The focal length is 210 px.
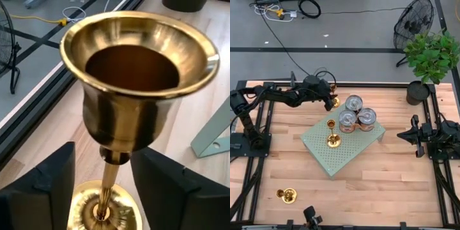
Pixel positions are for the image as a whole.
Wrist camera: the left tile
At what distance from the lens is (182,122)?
0.243m

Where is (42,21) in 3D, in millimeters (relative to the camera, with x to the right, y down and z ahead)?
(-732, -949, 2027)

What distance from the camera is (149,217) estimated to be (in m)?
0.085

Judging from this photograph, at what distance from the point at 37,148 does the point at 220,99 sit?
226mm

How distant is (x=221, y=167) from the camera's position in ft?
0.698

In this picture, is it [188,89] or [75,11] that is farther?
[75,11]

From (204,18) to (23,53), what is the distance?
1.603 metres

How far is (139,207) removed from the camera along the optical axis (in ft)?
0.582

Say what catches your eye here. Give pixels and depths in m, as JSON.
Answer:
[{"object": "gold candle stick holder", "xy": [139, 70], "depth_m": 0.059}]

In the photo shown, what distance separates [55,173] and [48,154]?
137 millimetres

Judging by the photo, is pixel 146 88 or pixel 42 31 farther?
pixel 42 31

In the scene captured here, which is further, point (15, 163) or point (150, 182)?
point (15, 163)

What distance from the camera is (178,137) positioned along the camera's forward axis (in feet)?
0.755

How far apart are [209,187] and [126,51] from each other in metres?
0.046

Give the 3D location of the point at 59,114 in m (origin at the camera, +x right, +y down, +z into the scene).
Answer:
(-0.064, 0.000, 0.229)

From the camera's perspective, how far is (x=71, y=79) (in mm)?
257

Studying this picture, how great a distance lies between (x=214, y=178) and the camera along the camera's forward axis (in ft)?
0.672

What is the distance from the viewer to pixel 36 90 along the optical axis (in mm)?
229
